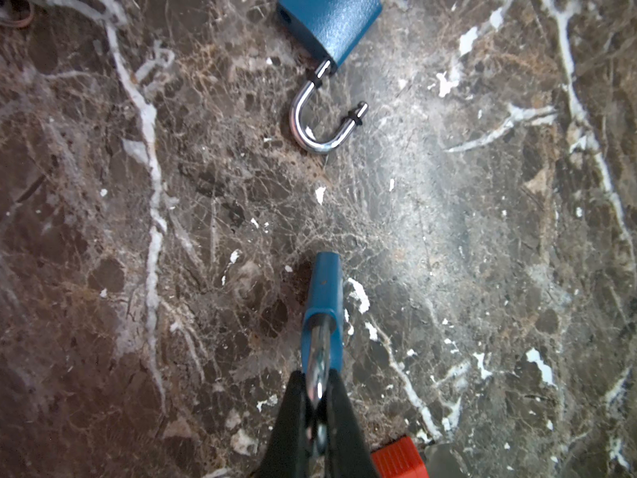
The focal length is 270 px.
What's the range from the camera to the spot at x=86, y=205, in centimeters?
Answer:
12.6 centimeters.
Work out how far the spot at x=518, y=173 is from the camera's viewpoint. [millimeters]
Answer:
159 millimeters.
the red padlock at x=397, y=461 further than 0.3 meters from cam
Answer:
No.
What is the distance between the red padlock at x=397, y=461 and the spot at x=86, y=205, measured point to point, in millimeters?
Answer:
207 millimeters.
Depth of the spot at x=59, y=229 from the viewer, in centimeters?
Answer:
12.6 centimeters.
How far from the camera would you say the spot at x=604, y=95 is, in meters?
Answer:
0.161 meters.
